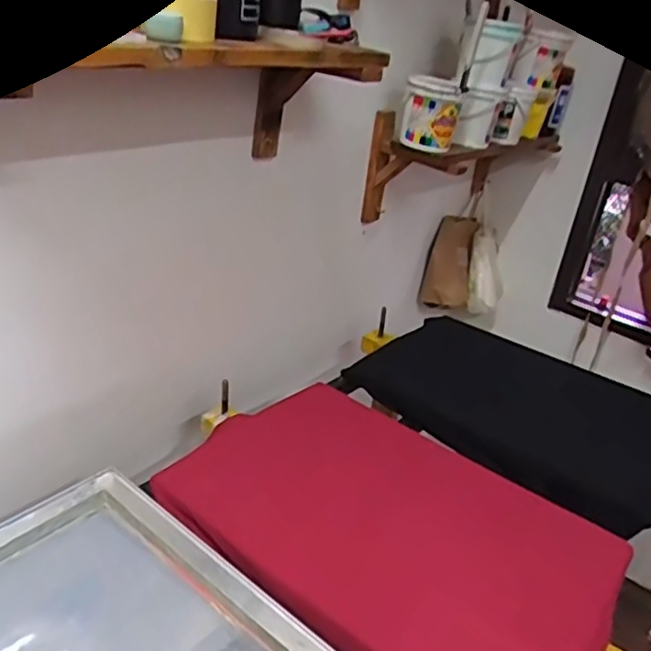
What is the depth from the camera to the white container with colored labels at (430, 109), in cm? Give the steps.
Opposite edges: (437, 77), (422, 151)
Real span across the view ≈ 15.1 cm
Span in pixels = √((437 − 422)² + (151 − 77)²) = 76 px
Focal length ≈ 640 px
Distance = focal length × real span / span in pixels = 640 × 15.1 / 76 = 127.2 cm
